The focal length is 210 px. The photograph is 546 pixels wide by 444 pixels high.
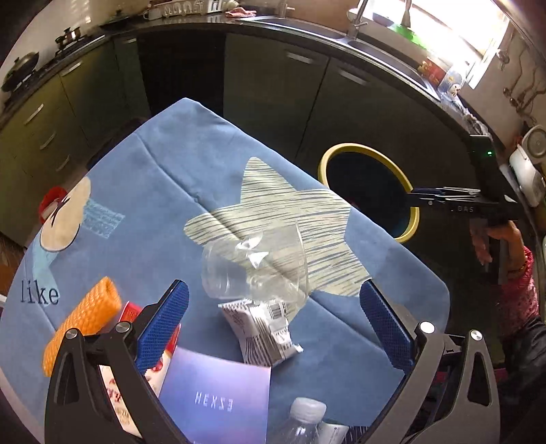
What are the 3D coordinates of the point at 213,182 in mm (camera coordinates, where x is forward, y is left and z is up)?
(254, 72, 53)

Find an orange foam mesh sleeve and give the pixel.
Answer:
(83, 321)

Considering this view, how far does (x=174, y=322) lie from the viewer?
0.089 m

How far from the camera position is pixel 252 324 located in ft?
0.543

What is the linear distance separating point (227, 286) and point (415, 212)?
38.2cm

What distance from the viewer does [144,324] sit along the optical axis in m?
0.067

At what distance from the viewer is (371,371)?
18.0cm

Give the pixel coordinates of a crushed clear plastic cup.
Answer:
[253,266]

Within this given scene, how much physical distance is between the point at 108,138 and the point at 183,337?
1595mm

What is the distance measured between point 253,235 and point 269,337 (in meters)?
0.112

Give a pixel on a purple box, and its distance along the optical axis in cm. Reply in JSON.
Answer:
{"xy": [215, 399], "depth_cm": 10.4}

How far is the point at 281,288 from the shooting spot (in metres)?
0.211

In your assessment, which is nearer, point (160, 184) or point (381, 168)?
point (160, 184)

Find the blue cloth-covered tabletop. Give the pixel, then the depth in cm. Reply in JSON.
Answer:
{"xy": [154, 177], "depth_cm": 24.2}

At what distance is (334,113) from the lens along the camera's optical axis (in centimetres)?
65.9

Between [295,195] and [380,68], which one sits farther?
[380,68]

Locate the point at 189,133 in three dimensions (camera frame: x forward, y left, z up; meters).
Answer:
(0.277, 0.122, 0.138)

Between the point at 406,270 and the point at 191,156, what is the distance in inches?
13.36

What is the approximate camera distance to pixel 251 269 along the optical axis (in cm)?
21.6

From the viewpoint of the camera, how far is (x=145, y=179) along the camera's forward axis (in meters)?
0.238

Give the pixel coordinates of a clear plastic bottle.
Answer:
(303, 420)

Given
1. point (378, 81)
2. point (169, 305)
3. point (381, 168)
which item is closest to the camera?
point (169, 305)

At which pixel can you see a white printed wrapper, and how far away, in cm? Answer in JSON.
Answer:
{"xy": [262, 328], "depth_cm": 16.4}
